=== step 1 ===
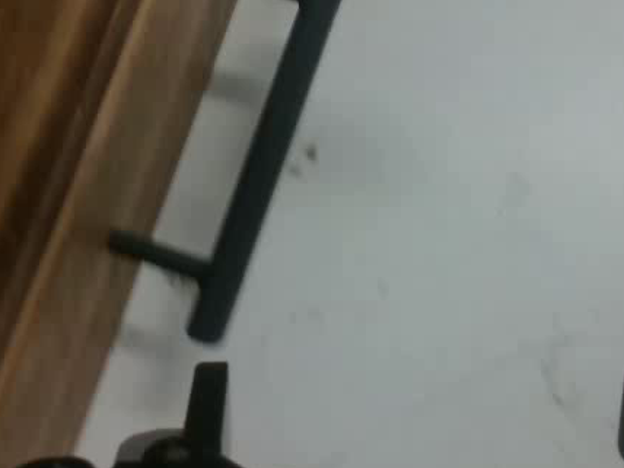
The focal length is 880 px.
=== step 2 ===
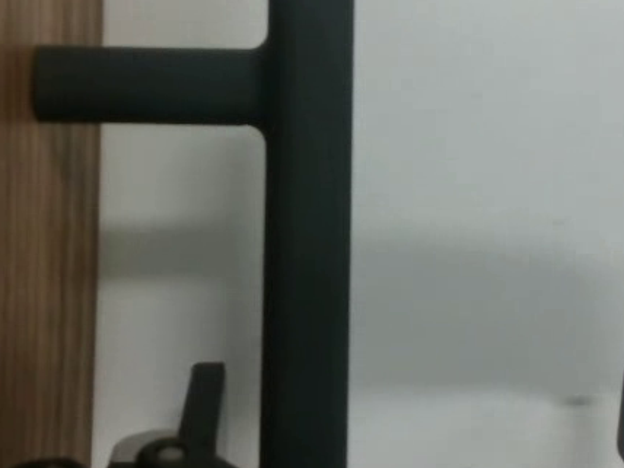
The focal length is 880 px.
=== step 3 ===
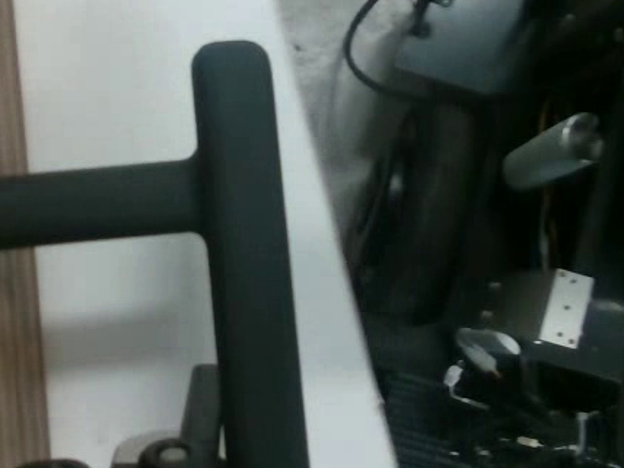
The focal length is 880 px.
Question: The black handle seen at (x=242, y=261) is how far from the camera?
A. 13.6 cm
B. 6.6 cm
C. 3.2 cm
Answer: A

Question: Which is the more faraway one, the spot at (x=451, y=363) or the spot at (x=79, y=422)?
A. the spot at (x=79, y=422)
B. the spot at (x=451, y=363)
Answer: B

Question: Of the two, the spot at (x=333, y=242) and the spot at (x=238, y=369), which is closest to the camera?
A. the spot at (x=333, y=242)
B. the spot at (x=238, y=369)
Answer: B

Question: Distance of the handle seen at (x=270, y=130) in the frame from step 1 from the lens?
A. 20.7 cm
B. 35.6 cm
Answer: B

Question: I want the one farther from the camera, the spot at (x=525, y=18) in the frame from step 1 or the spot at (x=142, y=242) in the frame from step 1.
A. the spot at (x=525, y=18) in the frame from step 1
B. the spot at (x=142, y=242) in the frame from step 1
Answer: A

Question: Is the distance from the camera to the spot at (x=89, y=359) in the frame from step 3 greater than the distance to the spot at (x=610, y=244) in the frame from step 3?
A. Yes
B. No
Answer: B

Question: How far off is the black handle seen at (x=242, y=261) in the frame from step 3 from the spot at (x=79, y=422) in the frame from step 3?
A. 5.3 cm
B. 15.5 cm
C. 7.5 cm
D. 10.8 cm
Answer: D

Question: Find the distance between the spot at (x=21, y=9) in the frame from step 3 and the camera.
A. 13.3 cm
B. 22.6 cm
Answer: B

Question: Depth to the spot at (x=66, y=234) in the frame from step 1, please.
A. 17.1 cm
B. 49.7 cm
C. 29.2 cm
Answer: C

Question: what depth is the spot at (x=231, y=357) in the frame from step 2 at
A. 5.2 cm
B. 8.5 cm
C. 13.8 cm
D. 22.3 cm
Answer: D

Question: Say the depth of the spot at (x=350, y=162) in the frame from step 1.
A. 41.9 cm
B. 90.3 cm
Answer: A

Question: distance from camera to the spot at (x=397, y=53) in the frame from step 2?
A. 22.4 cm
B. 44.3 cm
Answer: A

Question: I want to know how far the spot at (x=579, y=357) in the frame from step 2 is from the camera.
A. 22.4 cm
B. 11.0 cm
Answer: A

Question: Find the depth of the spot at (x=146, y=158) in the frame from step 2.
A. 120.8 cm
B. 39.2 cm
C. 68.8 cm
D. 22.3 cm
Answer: D

